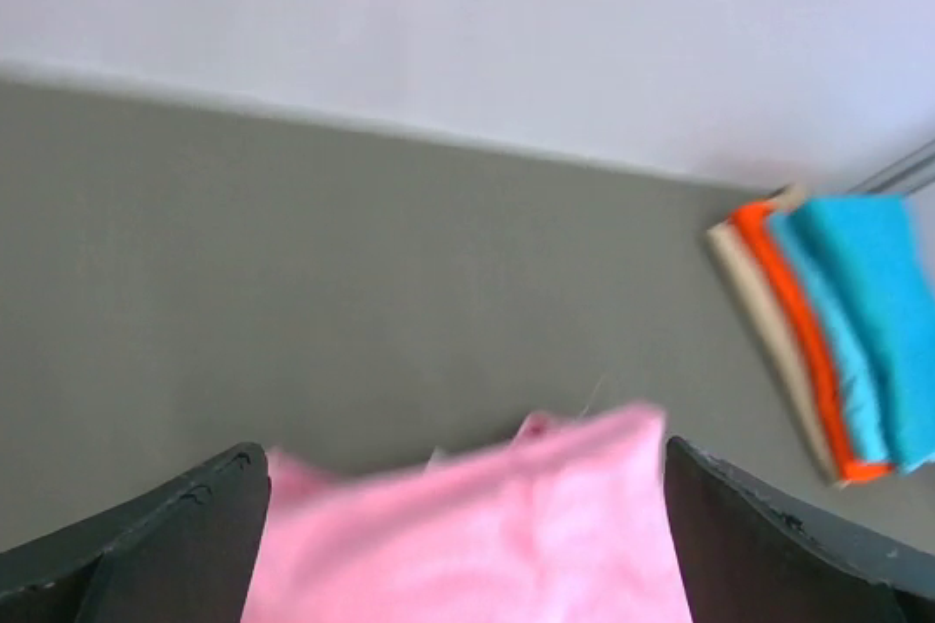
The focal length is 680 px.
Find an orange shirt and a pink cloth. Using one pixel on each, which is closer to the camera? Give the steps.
Orange shirt: at (749, 220), depth ≈ 57.1 cm
Pink cloth: at (470, 620), depth ≈ 31.6 cm
Compare the depths: 31.6 < 57.1
Answer: pink cloth
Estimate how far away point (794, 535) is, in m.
0.091
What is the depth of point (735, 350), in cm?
54.2
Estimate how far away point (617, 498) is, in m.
0.381
